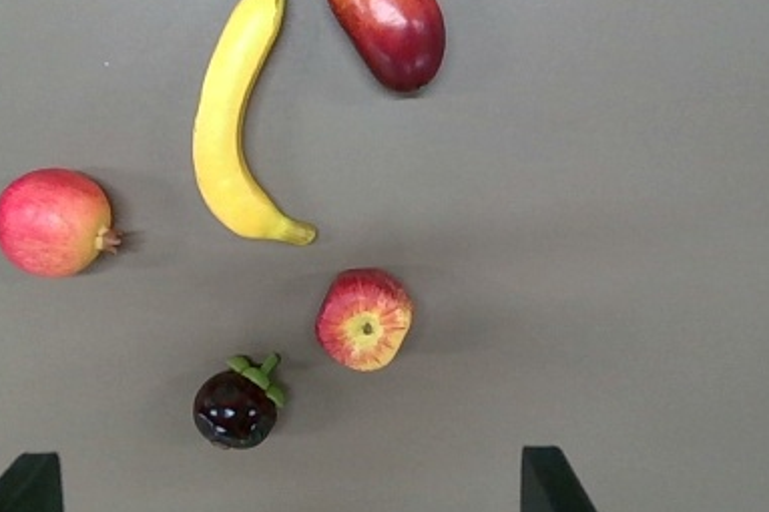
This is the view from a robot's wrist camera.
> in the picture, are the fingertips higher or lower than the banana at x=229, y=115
The fingertips are lower in the picture.
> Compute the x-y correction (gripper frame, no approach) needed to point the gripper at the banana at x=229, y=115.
To line the gripper up with the banana at x=229, y=115 in its own frame, it should move 2.8 inches to the left and 2.7 inches up.
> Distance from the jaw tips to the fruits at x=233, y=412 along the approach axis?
Around 15.1 inches to go.
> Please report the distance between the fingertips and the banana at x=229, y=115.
About 15.9 inches.
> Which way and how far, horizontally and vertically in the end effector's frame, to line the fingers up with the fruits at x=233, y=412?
It's 2.8 inches to the left and 5.7 inches down.
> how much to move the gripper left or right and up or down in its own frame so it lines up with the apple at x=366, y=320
In the gripper frame, pointing the fingers straight at the apple at x=366, y=320 calls for a shift of 0.9 inches to the right and 2.8 inches down.
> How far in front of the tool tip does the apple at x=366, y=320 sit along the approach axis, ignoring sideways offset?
Approx. 14.5 inches.
